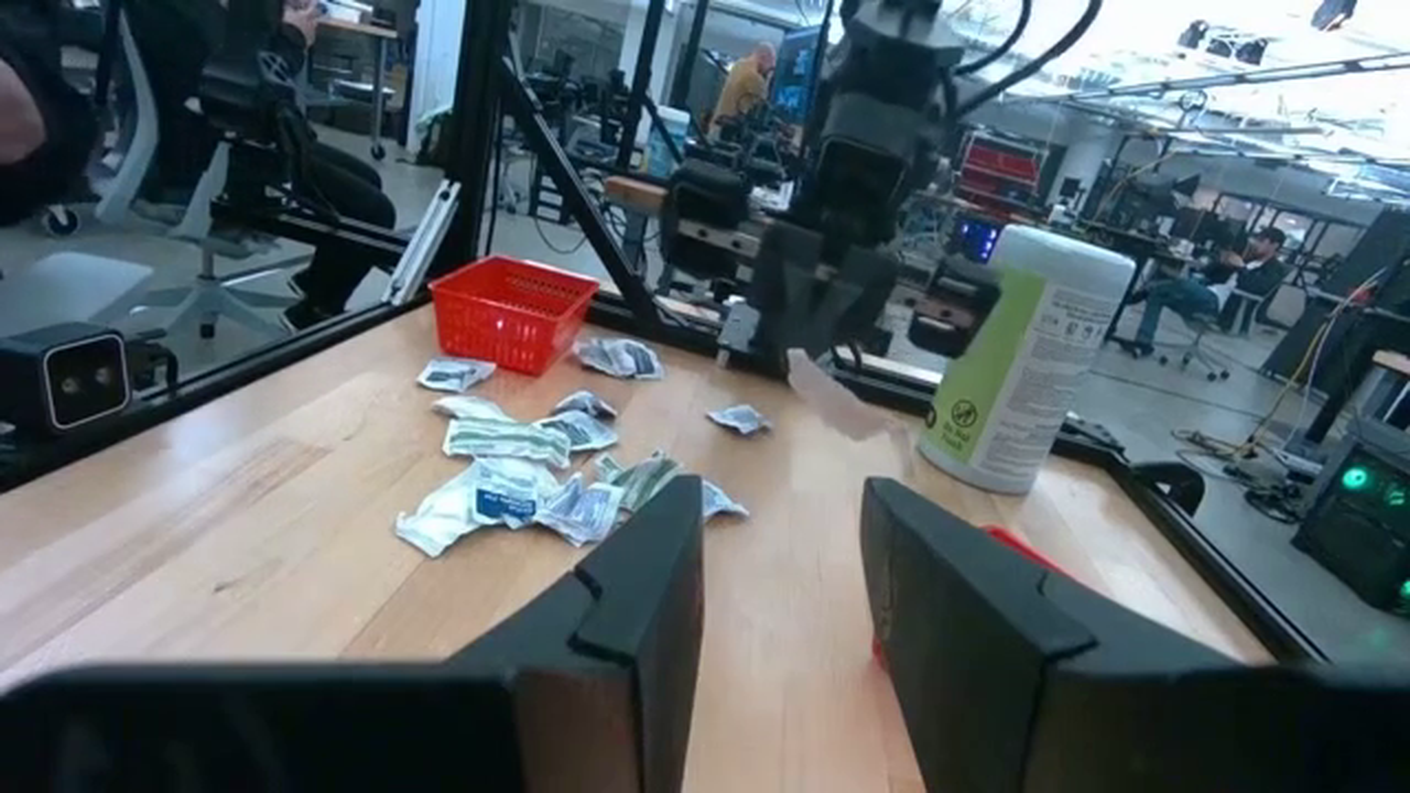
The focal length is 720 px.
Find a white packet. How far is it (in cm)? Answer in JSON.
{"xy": [452, 373], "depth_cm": 52.6}
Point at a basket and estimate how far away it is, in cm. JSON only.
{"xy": [521, 318], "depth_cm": 55.1}
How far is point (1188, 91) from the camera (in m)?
4.040
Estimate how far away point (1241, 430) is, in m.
3.710
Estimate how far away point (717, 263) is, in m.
0.413
